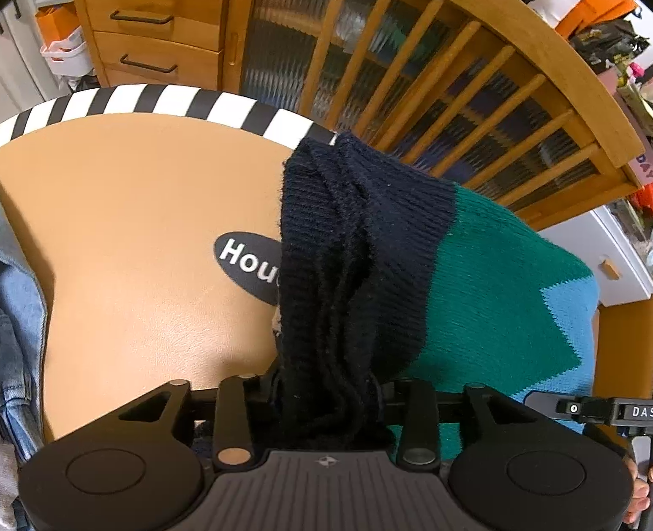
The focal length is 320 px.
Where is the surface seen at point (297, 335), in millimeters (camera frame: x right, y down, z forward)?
(-9, 21, 94)

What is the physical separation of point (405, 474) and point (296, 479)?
0.88 inches

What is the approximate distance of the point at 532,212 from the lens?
55.5 cm

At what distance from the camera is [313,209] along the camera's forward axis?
10.6 centimetres

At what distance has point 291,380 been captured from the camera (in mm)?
92

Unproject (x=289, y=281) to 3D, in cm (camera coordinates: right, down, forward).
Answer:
(-1.2, 0.5, 10.2)

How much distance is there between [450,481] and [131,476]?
66 mm

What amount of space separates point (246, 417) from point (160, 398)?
0.106ft

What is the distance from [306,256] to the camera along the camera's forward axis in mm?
103

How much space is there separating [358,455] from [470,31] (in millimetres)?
469

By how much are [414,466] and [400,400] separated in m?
0.039

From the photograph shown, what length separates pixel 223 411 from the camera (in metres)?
0.075

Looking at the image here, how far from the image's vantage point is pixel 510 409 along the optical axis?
0.075m

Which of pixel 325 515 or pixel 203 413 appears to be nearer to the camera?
pixel 325 515

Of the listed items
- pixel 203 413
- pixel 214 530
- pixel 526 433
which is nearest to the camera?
pixel 214 530

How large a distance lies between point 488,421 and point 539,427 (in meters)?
0.015

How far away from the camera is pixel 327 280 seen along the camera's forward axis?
0.101 m

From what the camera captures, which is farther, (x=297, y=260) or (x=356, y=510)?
(x=297, y=260)

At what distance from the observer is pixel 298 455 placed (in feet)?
0.196

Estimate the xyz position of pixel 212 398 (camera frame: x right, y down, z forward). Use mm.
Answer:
(-36, 41, 89)

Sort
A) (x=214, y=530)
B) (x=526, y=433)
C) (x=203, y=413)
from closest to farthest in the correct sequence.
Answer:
(x=214, y=530)
(x=526, y=433)
(x=203, y=413)

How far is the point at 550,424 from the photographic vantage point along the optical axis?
0.196 feet
